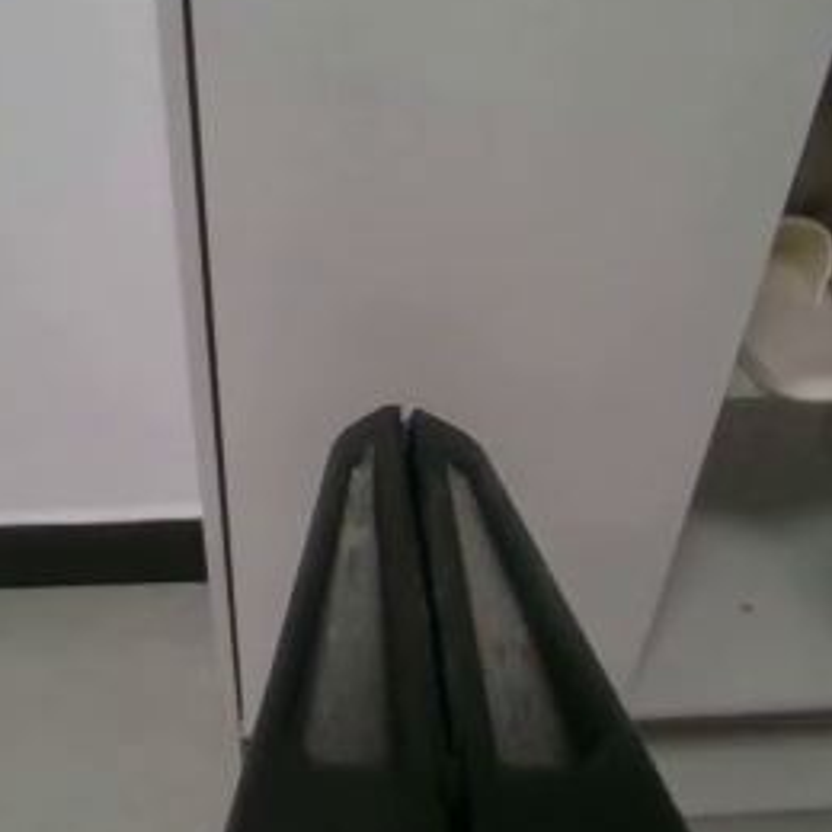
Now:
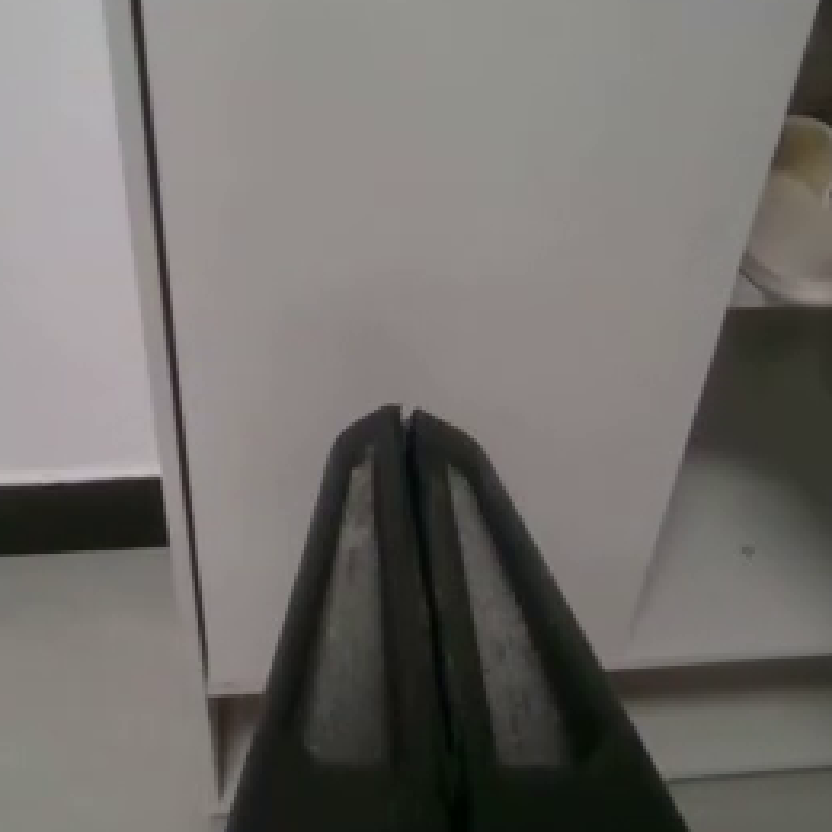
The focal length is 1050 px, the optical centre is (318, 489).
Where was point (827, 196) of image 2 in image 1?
[822, 290]
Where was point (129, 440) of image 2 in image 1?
[175, 483]
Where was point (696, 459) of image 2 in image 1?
[702, 516]
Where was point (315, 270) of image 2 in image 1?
[353, 377]
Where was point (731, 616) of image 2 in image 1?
[729, 670]
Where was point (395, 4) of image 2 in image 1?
[430, 163]
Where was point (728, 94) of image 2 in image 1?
[722, 234]
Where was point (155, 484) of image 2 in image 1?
[197, 523]
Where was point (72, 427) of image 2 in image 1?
[118, 473]
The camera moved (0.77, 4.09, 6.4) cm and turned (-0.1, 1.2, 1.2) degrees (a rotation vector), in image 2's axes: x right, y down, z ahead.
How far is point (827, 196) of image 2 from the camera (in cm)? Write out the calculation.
In image 1: (822, 290)
Lens distortion: small
Corrected for the turn = (822, 290) rotated by (0.1, -1.2, -1.2) degrees = (791, 280)
Shift in y = 280 - 196 = 84 px
Pixels from centre = 280 - 489 = -209 px
Depth = (focal length * move down - pixels from centre * move ahead) / shift = (1050 * 4.09 - (-209) * 6.4) / 84 = (4294.5 - (-1337.6)) / 84 = 5632.1 / 84 = 67.0 cm
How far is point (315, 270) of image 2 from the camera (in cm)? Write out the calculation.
In image 1: (353, 377)
Lens distortion: small
Corrected for the turn = (353, 377) rotated by (0.1, -1.2, -1.2) degrees = (329, 375)
Shift in y = 375 - 270 = 105 px
Pixels from centre = 375 - 489 = -114 px
Depth = (focal length * move down - pixels from centre * move ahead) / shift = (1050 * 4.09 - (-114) * 6.4) / 105 = (4294.5 - (-729.6)) / 105 = 5024.1 / 105 = 47.8 cm
